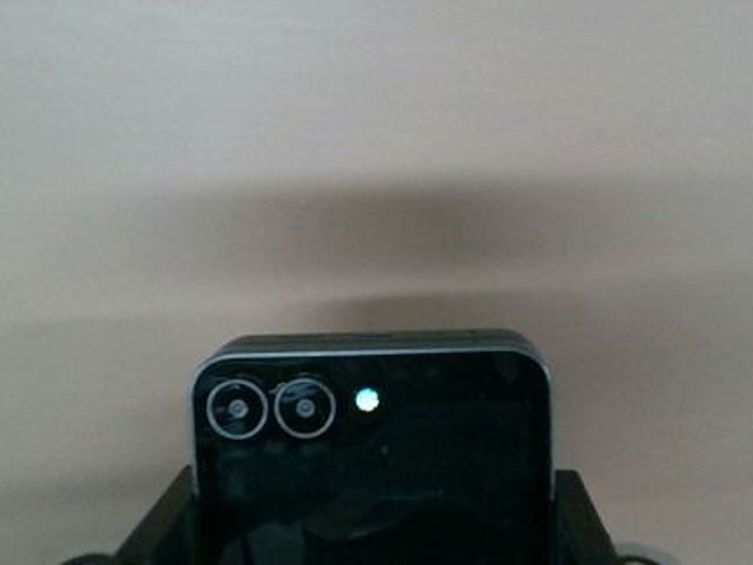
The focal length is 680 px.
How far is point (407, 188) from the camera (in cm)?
22.5
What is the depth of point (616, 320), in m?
0.244
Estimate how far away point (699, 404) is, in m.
0.255
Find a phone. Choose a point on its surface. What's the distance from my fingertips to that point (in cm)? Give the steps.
Where the fingertips would meet: pixel (380, 493), depth ≈ 16.4 cm
Phone: pixel (373, 473), depth ≈ 13.5 cm
Forward = object depth - fingertip depth = 13.5 - 16.4 = -2.9 cm
Right of the fingertips ≈ 0.0 cm
Down from the fingertips ≈ -1.5 cm
Distance = √(forward² + right² + down²) = √((-2.9)² + 0.0² + (-1.5)²) = 3.3 cm
